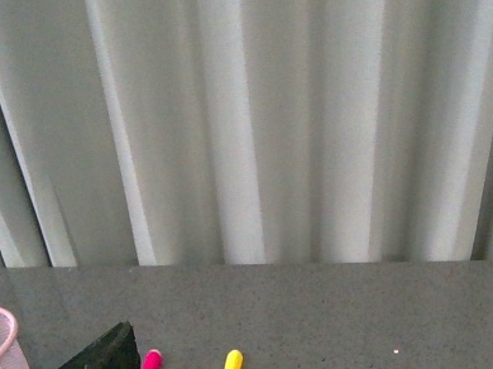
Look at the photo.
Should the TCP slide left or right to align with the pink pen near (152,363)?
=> Left.
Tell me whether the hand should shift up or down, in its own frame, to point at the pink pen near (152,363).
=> Down.
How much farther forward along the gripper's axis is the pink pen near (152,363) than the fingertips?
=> Approx. 284 mm.
